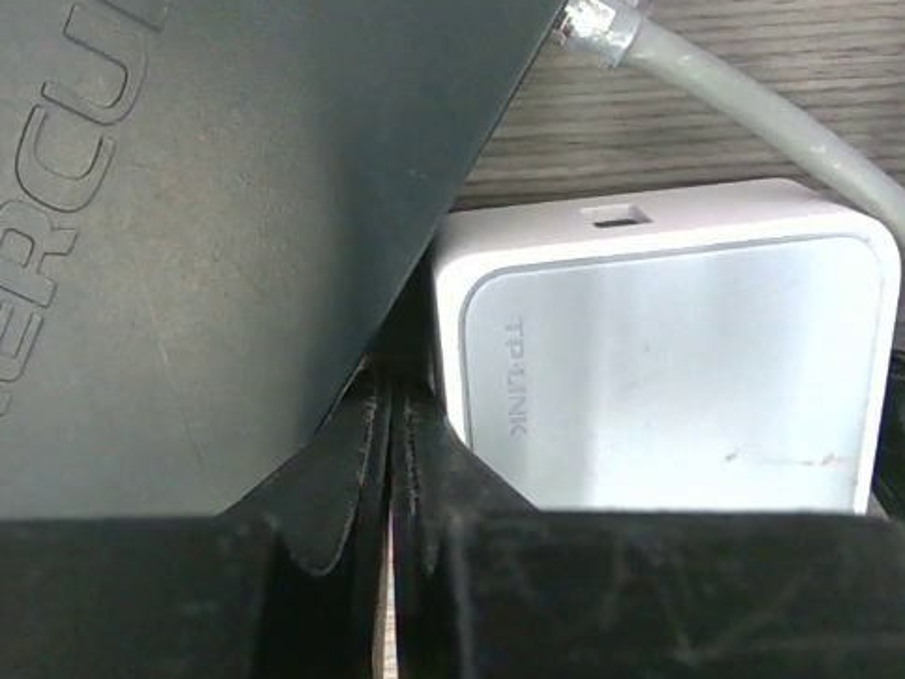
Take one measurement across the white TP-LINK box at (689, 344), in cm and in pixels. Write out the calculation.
True size ~ 6.8 cm
Edge pixels: (435, 342), (890, 346)
Size in pixels = sqrt((890 - 435)**2 + (346 - 342)**2) = 455 px
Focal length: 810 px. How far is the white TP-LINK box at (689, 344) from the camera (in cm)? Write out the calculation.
Depth = focal length * true size / size in pixels = 810 * 6.8 / 455 = 12.1 cm
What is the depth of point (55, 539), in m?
0.034
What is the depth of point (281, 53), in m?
0.104
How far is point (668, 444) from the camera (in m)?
0.124
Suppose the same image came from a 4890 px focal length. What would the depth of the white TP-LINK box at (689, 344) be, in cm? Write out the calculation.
Depth = focal length * true size / size in pixels = 4890 * 6.8 / 455 = 73.1 cm
